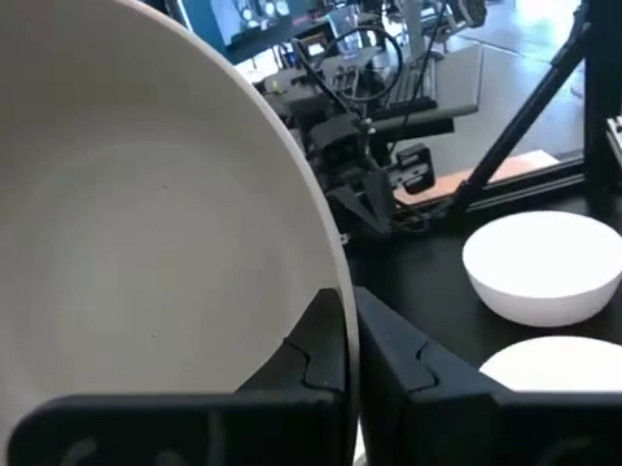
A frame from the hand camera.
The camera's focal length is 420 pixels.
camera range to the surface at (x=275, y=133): 93 millimeters.
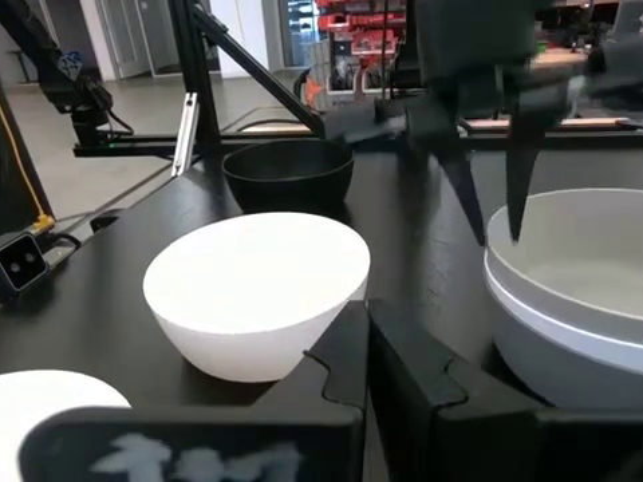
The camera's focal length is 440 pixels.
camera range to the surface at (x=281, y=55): 4836 millimeters.
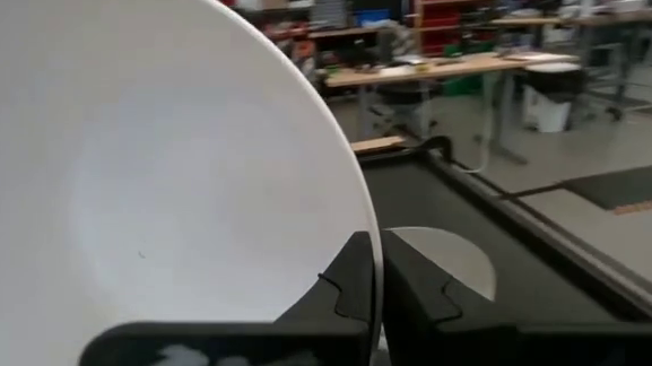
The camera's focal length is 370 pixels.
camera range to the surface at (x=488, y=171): 2815 millimeters.
